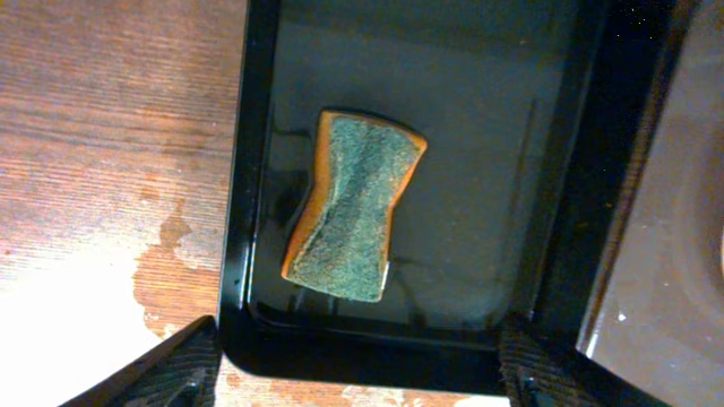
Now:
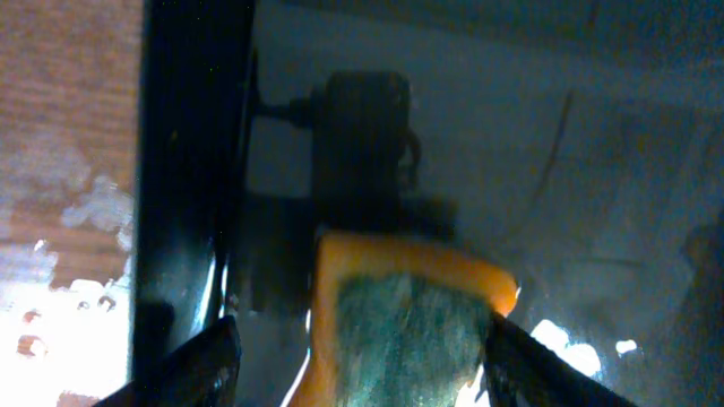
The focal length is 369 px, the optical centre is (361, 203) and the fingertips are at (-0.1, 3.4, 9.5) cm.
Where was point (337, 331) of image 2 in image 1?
[328, 145]
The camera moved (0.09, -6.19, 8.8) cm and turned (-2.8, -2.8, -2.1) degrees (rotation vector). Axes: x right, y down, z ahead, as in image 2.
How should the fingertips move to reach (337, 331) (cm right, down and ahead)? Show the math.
Same point in image 1: (328, 145)
Lens distortion: small
Corrected for the turn = (328, 145) rotated by (2.8, 2.8, 2.1) degrees = (348, 126)
Shift in y = 126 − 331 = -205 px
Pixels from centre = 126 − 203 = -77 px
Depth = (focal length × move down − pixels from centre × move ahead) ÷ shift = (369 × (-6.19) − (-77) × 8.8) ÷ (-205) = (-2284.11 − (-677.6)) ÷ (-205) = -1606.51 ÷ (-205) = 7.8 cm
Right of the camera = (x − centre x) × depth ÷ focal length = (337 − 361) × 7.8 ÷ 369 = -0.5 cm
Down from the camera = (y − centre y) × depth ÷ focal length = (331 − 203) × 7.8 ÷ 369 = 2.7 cm
From the fingertips = (right, down, depth) − fingertips = (-0.5, 2.7, 7.8) − (-0.1, 3.4, 9.5) = (-0.4, -0.7, -1.7) cm
Would closing now pinch that exact spot? maybe
